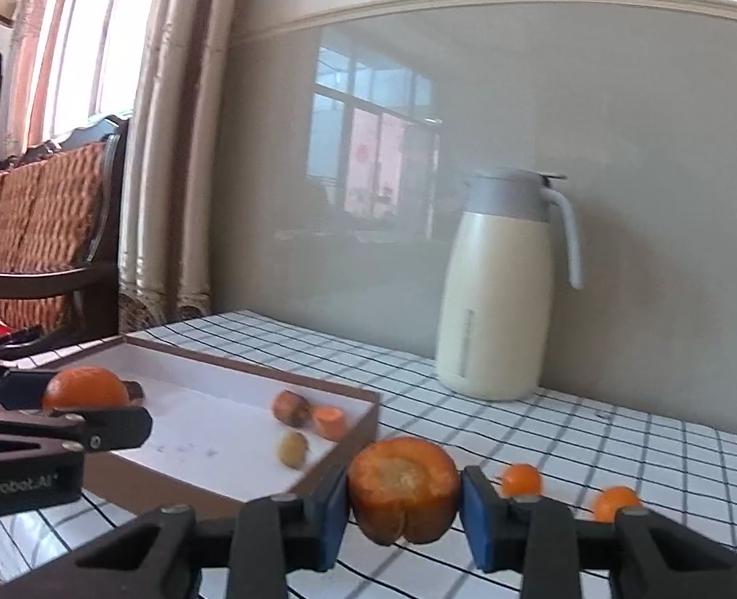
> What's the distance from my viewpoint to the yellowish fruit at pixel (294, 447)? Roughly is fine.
39cm
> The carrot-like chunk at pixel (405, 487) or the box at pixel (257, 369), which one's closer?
the carrot-like chunk
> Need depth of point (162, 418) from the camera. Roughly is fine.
46cm
